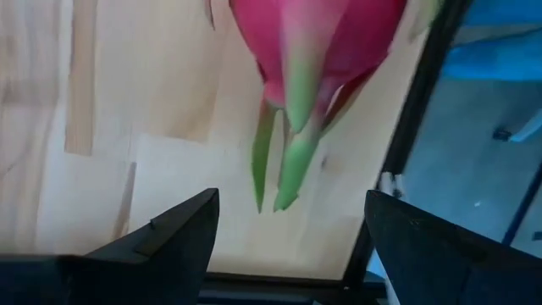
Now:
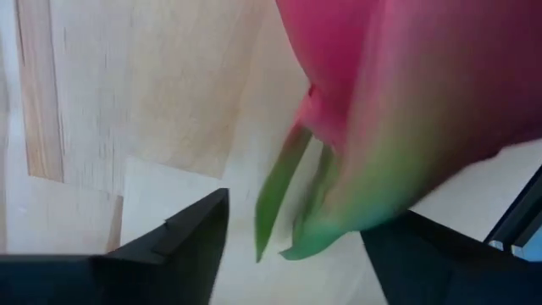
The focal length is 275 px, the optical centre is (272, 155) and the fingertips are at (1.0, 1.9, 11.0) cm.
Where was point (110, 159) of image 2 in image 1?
[128, 136]
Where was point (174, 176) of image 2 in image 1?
[173, 144]
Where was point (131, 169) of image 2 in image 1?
[143, 142]
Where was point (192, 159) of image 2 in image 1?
[186, 131]
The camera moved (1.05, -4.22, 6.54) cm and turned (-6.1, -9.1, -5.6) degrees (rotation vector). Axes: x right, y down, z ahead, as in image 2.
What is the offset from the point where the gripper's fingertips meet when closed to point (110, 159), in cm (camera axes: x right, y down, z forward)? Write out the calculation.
Same point in image 1: (128, 136)
Lens distortion: small
Without the rotation = (128, 136) rotated by (6.1, 9.1, 5.6) degrees = (182, 97)
Disparity in x = 182 - 110 = 72 px
Pixels from centre = 182 - 272 = -90 px
Depth = (focal length * move right - pixels from centre * move ahead) / disparity = (275 * 1.05 - (-90) * 6.54) / 72 = (288.75 - (-588.6)) / 72 = 877.35 / 72 = 12.2 cm
Right of the camera = (x - centre x) * depth / focal length = (110 - 272) * 12.2 / 275 = -7.2 cm
Down from the camera = (y - centre y) * depth / focal length = (159 - 155) * 12.2 / 275 = 0.2 cm
Offset = (right, down, depth) - fingertips = (-7.2, 0.2, 12.2) - (1.0, 1.9, 11.0) = (-8.2, -1.7, 1.2) cm
Between the fingers? no
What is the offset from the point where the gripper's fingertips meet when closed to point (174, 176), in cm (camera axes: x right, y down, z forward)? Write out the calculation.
Same point in image 1: (173, 144)
Lens distortion: small
Without the rotation = (173, 144) rotated by (6.1, 9.1, 5.6) degrees = (222, 108)
Disparity in y = 108 - 176 = -68 px
Pixels from centre = 108 - 155 = -47 px
Depth = (focal length * move down - pixels from centre * move ahead) / disparity = (275 * (-4.22) - (-47) * 6.54) / (-68) = (-1160.5 - (-307.38)) / (-68) = -853.12 / (-68) = 12.5 cm
Right of the camera = (x - centre x) * depth / focal length = (174 - 272) * 12.5 / 275 = -4.5 cm
Down from the camera = (y - centre y) * depth / focal length = (176 - 155) * 12.5 / 275 = 1.0 cm
Offset = (right, down, depth) - fingertips = (-4.5, 1.0, 12.5) - (1.0, 1.9, 11.0) = (-5.5, -0.9, 1.5) cm
Between the fingers? no
